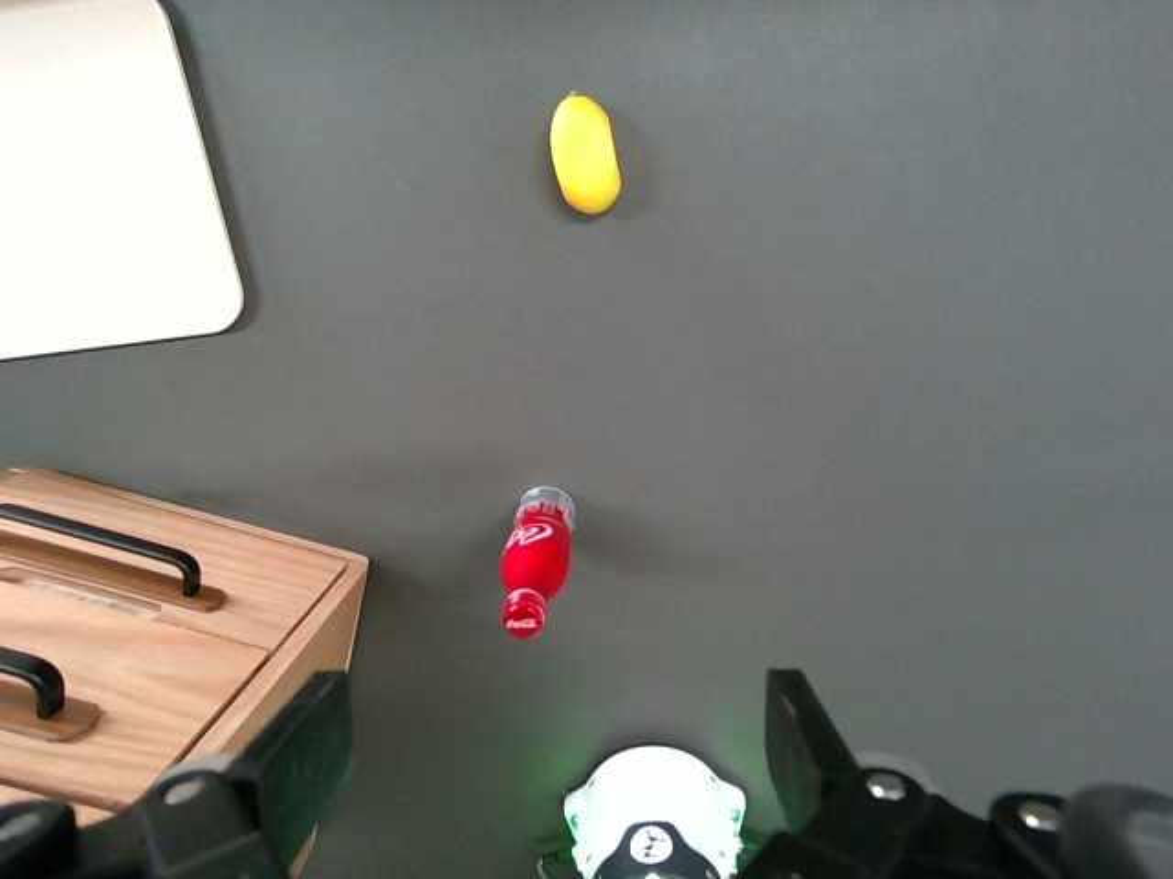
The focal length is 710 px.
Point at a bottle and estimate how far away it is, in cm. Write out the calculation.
Pixel: (536, 559)
Endpoints: (505, 552), (566, 572)
Apparent size = √((566 - 505)² + (572 - 552)²) = 64 px
True size ≈ 4.9 cm
Distance from the camera = focal length · true size / apparent size = 710 · 4.9 / 64 = 54.4 cm
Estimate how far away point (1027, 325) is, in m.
0.59
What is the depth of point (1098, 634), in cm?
66.6
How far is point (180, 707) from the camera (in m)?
0.44
